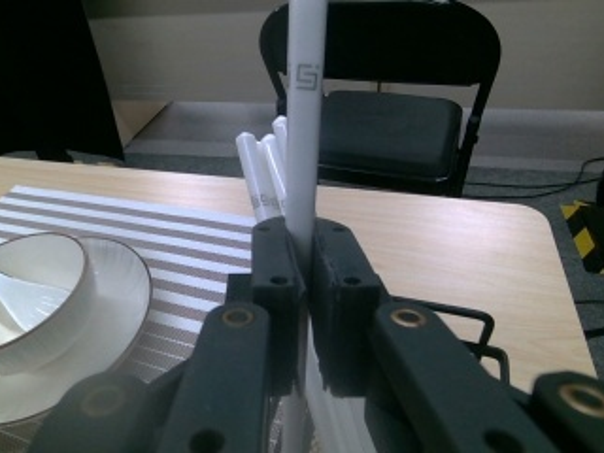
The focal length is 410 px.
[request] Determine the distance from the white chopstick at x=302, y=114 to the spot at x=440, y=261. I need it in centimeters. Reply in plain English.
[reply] The 3D distance between the white chopstick at x=302, y=114 and the spot at x=440, y=261 comes to 32.2 cm.
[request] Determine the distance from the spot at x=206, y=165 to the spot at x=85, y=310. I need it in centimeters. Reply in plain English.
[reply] The 3D distance between the spot at x=206, y=165 and the spot at x=85, y=310 comes to 151.2 cm.
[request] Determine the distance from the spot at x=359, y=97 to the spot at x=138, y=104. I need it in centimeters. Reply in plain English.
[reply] The 3D distance between the spot at x=359, y=97 and the spot at x=138, y=104 comes to 131.5 cm.
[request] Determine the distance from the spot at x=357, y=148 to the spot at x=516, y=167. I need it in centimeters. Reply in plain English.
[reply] The 3D distance between the spot at x=357, y=148 and the spot at x=516, y=167 comes to 92.9 cm.
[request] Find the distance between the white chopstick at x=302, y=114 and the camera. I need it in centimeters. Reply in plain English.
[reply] The distance from the camera to the white chopstick at x=302, y=114 is 8.9 cm.
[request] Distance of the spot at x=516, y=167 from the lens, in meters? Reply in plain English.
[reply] The range from the camera to the spot at x=516, y=167 is 1.608 m.
